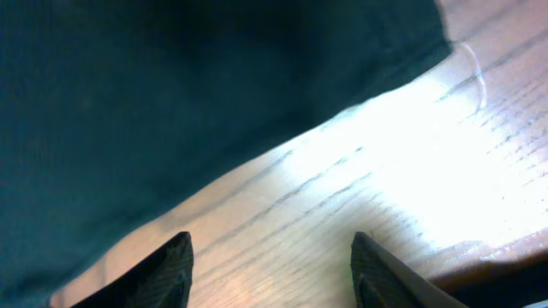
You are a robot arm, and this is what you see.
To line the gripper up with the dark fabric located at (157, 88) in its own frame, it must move 45 millimetres up.
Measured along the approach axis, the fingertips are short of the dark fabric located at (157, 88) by 55 millimetres.
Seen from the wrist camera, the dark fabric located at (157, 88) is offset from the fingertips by 53 millimetres left.
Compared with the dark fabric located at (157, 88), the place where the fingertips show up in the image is lower.
